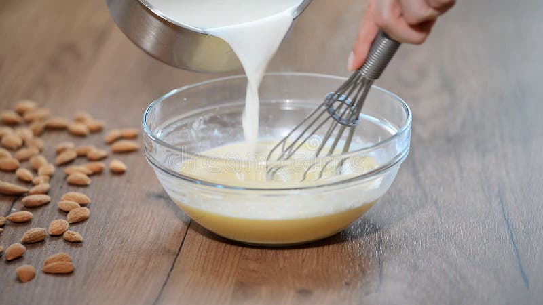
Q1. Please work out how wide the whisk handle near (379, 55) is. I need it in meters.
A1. 0.018

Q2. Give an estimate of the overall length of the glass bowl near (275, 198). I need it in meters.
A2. 0.201

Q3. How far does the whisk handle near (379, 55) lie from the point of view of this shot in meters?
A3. 0.773

